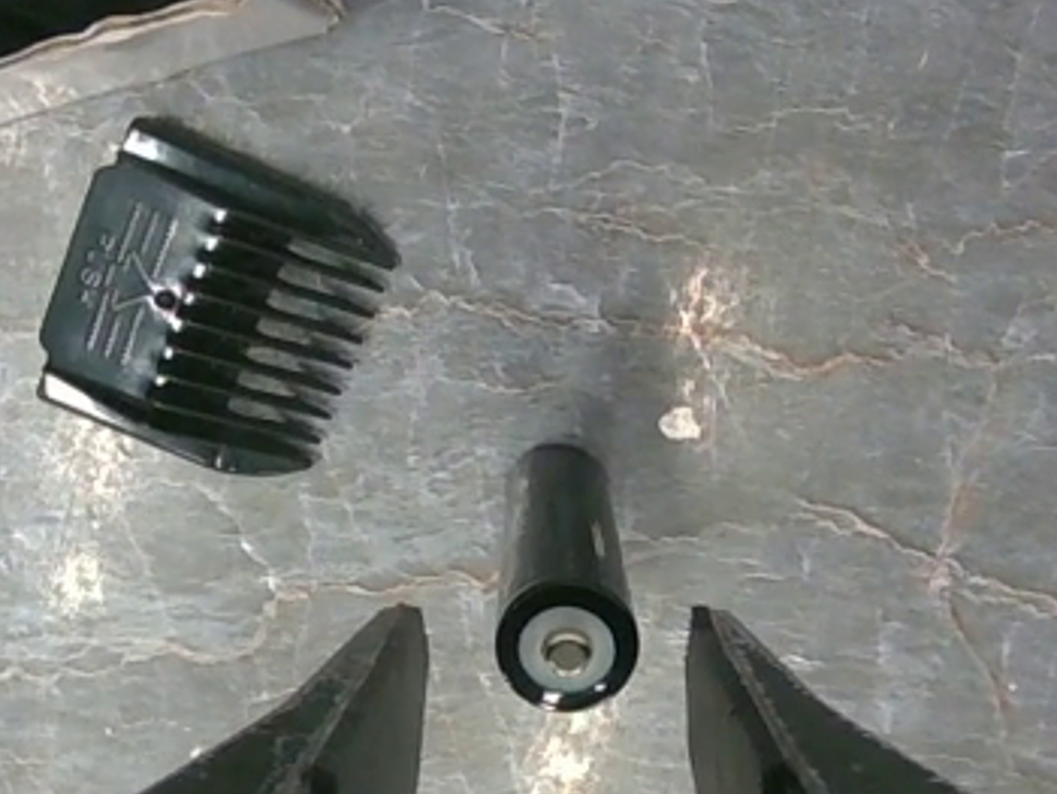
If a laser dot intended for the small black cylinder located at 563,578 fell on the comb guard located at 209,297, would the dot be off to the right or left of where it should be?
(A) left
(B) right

A

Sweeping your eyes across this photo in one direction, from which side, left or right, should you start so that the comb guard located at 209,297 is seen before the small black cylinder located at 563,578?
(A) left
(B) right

A

